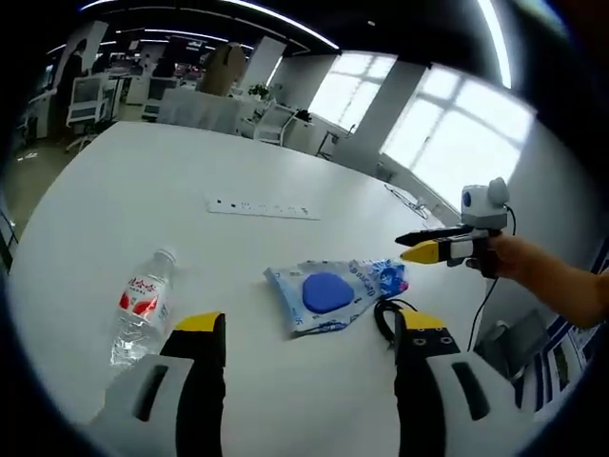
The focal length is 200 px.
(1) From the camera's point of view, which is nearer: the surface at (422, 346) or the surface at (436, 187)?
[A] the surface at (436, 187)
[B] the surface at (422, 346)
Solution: B
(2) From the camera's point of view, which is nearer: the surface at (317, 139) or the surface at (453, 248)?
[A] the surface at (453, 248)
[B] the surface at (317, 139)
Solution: A
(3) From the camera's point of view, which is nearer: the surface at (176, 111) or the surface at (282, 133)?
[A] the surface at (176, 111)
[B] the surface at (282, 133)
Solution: A
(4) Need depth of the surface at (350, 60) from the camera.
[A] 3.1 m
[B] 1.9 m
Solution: A
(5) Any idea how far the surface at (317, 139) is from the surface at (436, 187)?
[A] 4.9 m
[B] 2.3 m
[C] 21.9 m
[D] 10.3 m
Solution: B
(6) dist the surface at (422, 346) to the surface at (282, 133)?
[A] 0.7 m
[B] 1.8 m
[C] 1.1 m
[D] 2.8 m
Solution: D
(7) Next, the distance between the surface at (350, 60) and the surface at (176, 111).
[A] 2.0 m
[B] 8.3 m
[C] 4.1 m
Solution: C
